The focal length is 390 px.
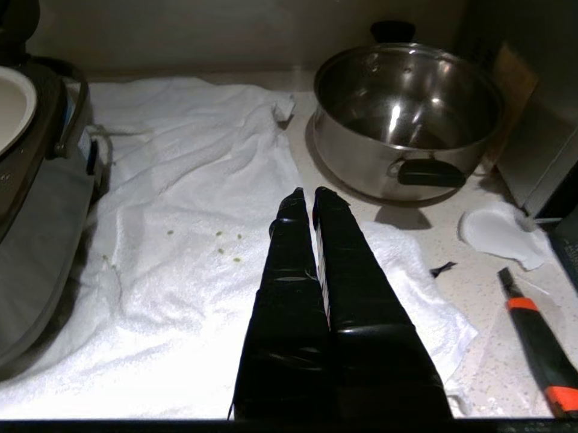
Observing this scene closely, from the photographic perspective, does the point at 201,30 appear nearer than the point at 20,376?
No

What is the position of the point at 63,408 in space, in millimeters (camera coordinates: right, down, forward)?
(-214, 181, 365)

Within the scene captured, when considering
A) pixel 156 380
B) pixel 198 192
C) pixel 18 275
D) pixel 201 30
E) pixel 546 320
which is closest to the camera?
pixel 18 275

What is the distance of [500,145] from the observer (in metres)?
0.571

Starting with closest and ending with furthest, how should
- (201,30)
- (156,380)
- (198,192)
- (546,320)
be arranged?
(156,380) → (546,320) → (198,192) → (201,30)

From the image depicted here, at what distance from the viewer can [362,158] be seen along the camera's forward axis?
0.493 meters

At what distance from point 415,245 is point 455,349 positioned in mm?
109

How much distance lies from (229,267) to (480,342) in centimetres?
29.3

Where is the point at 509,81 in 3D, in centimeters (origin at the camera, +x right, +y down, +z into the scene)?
(30.5, -18.7, 54.4)

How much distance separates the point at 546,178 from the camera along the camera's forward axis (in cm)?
48.2

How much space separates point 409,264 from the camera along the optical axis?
40.5 cm

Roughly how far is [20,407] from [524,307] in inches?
20.97

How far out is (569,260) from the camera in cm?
48.2

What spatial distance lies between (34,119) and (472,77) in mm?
566

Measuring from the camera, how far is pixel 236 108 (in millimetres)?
639

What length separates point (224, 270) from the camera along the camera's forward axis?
1.515 ft

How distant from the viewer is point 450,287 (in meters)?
0.474

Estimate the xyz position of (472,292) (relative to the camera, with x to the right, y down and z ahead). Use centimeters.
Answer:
(21.9, 9.2, 47.0)

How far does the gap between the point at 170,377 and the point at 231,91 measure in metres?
0.463

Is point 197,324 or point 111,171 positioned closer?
point 197,324

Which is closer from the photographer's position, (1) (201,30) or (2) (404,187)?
(2) (404,187)

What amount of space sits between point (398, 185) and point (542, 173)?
0.174m

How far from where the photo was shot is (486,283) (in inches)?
18.85
